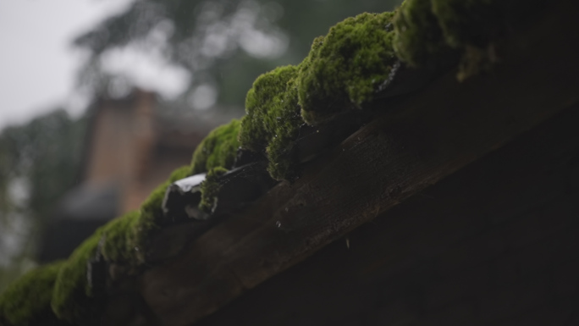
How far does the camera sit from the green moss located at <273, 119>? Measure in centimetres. 109.4
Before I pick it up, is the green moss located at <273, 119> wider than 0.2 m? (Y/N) N.
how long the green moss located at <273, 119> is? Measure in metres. 0.140
